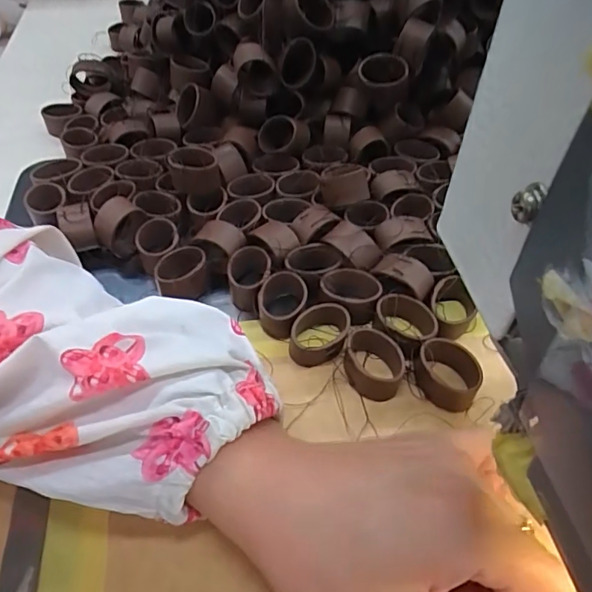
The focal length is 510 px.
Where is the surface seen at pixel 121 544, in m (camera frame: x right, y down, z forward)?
(-0.069, 0.098, 0.199)

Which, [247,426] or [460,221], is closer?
[460,221]

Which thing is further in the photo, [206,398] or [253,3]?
[253,3]

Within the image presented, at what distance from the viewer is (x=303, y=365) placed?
253mm

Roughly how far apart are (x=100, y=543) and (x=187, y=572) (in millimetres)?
37

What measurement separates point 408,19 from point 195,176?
0.175m

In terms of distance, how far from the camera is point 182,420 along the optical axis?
0.166 metres

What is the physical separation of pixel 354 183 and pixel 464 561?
20.6 centimetres

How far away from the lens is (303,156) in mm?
345

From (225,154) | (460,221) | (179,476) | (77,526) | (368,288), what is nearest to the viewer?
(460,221)

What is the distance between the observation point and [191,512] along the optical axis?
0.606 feet

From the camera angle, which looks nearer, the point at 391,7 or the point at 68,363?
the point at 68,363

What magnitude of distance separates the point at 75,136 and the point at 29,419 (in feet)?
0.824

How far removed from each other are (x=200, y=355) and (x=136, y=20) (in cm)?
50.4

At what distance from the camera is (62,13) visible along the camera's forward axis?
1.958ft

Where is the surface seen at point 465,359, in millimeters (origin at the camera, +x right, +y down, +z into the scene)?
(83, 31, 248)

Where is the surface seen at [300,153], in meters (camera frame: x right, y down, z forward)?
(0.003, -0.098, 0.348)

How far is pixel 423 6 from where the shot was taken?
33.1 centimetres

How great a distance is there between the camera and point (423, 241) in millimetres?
282

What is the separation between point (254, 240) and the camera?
0.919 feet

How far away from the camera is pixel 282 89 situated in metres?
0.345

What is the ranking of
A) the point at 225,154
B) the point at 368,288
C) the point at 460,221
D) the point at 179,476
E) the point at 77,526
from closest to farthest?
the point at 460,221
the point at 179,476
the point at 77,526
the point at 368,288
the point at 225,154

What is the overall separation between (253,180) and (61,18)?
44.3 centimetres
